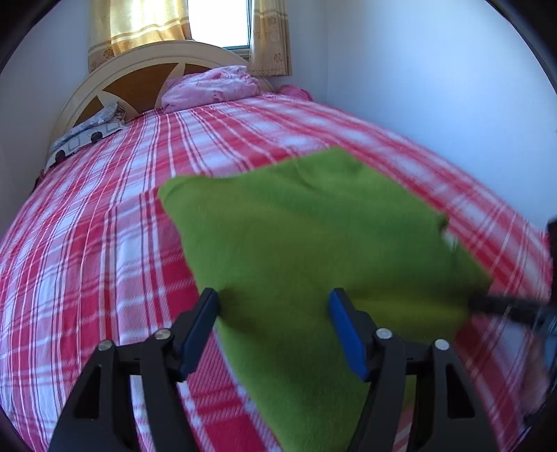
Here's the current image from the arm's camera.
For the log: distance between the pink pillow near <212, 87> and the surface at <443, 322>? 1184 millimetres
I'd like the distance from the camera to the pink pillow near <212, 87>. 854 millimetres
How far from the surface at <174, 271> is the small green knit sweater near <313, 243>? 135 millimetres
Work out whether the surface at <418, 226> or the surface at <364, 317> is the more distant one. the surface at <418, 226>
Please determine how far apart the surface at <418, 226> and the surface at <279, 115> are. 558 millimetres
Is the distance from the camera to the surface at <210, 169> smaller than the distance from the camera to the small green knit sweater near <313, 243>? nope
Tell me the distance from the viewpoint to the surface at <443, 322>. 107 millimetres
